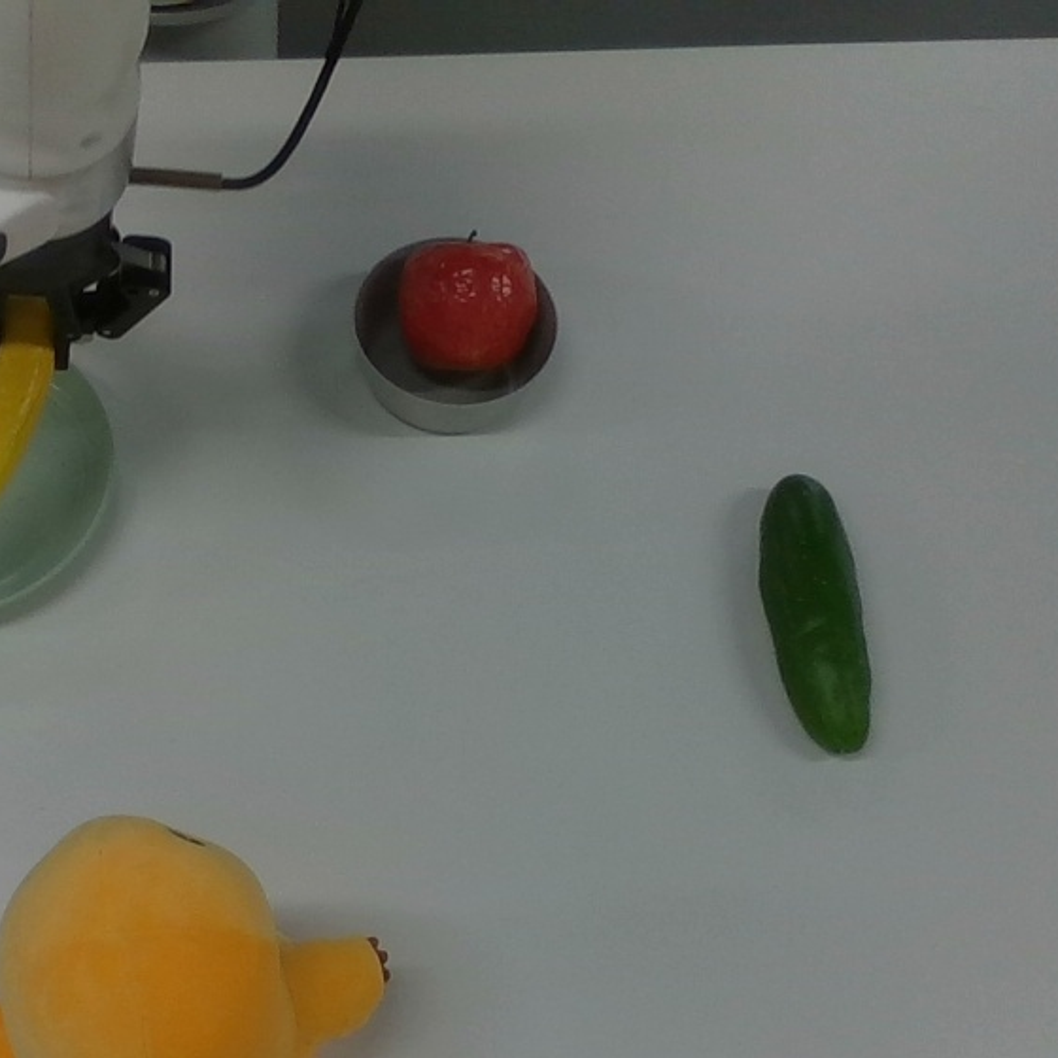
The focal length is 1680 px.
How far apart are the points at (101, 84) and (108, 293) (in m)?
0.233
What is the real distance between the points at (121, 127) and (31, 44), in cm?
8.6
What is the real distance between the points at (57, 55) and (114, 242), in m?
0.209
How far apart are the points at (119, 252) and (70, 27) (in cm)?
21.9
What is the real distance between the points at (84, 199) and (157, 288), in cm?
12.0
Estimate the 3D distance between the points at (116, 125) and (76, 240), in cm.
7.9
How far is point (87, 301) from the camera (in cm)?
83.8
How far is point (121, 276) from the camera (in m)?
0.801
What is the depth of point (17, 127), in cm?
62.6
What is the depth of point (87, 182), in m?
0.668
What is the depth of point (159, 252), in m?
0.800
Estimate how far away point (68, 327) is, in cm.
83.3
